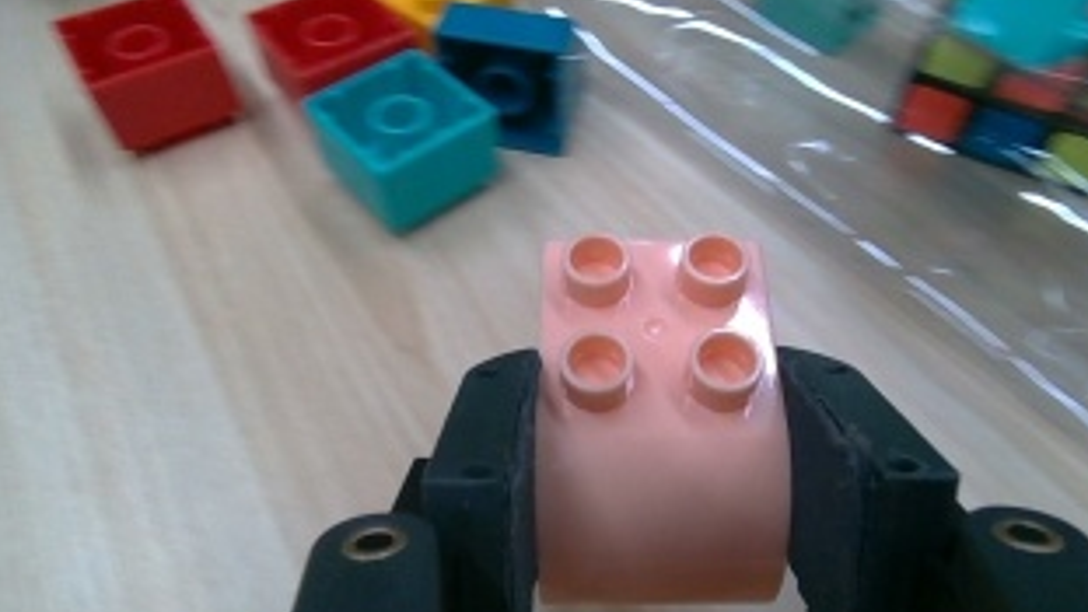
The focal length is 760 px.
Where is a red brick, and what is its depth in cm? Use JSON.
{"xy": [148, 61], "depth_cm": 18.4}
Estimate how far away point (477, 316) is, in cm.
17.0
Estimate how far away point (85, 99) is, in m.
0.205
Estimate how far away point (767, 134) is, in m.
0.205
